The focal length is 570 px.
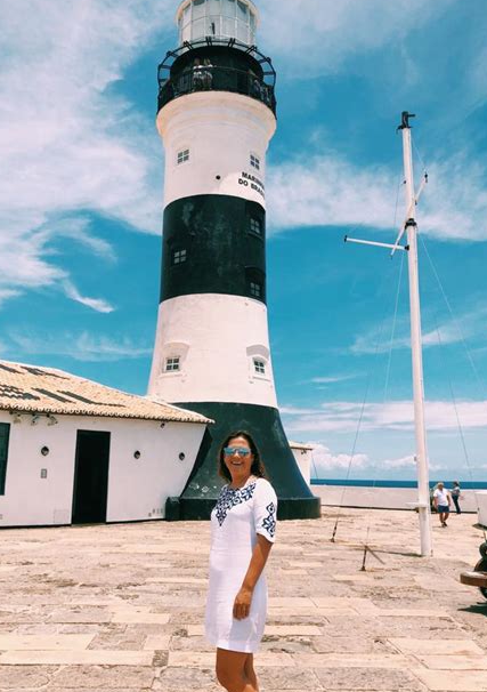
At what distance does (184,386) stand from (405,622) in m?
14.8

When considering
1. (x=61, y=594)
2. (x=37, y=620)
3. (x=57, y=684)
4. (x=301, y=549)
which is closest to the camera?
(x=57, y=684)

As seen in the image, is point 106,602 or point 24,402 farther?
point 24,402

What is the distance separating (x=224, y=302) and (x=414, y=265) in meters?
8.84

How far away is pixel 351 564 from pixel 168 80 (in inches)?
788

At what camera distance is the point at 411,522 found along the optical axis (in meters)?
20.9

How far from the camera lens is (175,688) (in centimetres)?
430

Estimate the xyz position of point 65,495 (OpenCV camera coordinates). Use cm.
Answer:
(-516, 432, 1638)

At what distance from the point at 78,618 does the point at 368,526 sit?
13534mm

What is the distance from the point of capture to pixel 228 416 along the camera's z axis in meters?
20.0

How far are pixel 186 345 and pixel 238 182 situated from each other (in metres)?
6.61

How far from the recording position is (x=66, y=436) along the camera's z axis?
16.6m

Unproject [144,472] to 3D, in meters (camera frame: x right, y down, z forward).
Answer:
(-3.19, 4.05, 18.17)

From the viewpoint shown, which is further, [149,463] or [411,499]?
[411,499]

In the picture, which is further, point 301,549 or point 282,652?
point 301,549

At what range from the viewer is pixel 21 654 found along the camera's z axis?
197 inches

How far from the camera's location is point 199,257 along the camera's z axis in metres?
20.9

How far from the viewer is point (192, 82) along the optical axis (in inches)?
862

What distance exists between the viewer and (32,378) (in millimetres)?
19675

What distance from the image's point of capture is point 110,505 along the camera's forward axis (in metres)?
17.2

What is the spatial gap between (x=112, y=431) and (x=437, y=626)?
508 inches

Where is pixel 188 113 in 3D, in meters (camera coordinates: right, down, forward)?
(-2.14, -9.08, 22.18)

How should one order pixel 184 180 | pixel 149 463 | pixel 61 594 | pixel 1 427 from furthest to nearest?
1. pixel 184 180
2. pixel 149 463
3. pixel 1 427
4. pixel 61 594
